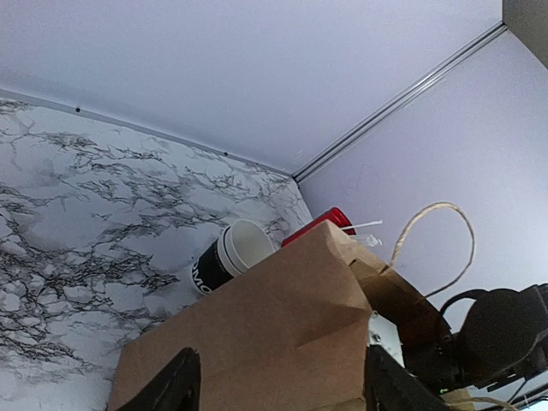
Query: Judging by depth only, is point (504, 342) nearer to the viewer than point (246, 24)?
Result: Yes
Query: Can you tell me which is farther away, point (345, 339) or the bag @ (282, 334)?
Result: The bag @ (282, 334)
Query: Looking at this photo, is point (97, 237) farther from the camera than point (100, 93)?
Result: No
Query: Which would the camera see as farther away: point (33, 301) or point (473, 169)?
Result: Point (473, 169)
